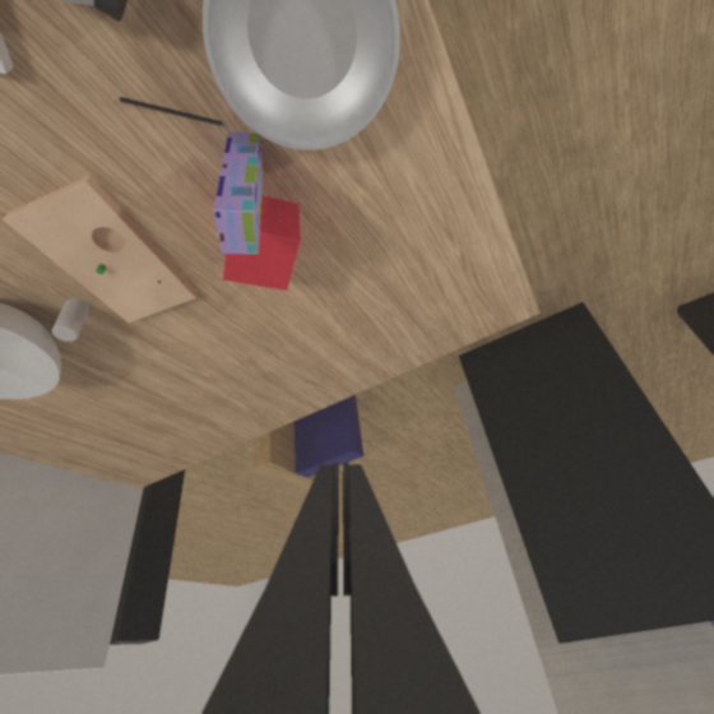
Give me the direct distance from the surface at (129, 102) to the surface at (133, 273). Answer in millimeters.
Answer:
173 millimetres
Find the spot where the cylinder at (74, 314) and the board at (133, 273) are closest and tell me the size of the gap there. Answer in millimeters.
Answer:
28 millimetres
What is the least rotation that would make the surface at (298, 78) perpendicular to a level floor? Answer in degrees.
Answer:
90°
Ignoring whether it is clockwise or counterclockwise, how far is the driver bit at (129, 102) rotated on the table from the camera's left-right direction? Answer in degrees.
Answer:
16°
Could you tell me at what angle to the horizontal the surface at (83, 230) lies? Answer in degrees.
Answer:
0°
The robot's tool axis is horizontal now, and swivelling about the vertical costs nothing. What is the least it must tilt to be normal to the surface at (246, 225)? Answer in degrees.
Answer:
89°
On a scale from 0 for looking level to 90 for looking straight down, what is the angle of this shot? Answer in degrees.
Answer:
38°
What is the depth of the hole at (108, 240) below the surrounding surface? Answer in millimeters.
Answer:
11 millimetres
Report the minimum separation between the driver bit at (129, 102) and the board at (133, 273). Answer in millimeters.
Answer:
78 millimetres
